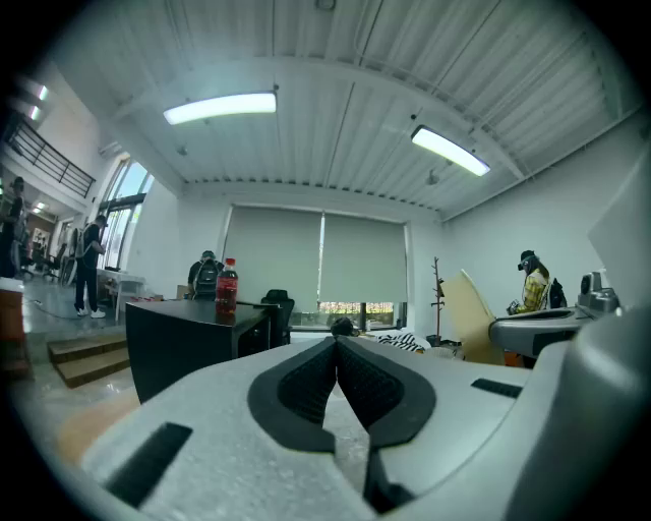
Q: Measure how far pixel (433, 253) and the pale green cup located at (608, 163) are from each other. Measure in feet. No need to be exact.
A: This photo doesn't show any pale green cup.
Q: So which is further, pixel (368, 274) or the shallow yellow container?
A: I don't see the shallow yellow container anywhere in the frame.
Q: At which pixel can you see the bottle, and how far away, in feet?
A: (226, 288), 1 ft
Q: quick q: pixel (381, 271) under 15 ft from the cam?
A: yep
